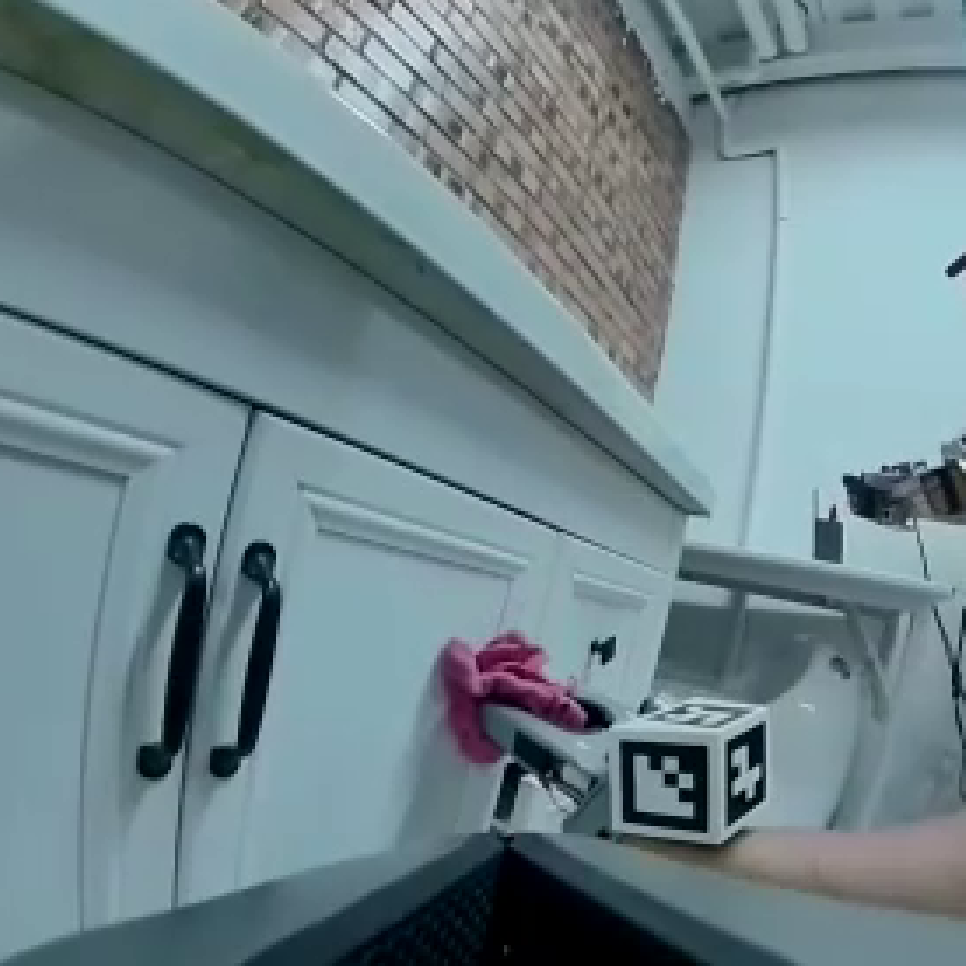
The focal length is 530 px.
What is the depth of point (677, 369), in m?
1.704
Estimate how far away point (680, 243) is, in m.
1.756
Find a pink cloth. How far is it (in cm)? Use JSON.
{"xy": [509, 666], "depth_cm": 39.1}
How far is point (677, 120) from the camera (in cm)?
165.2
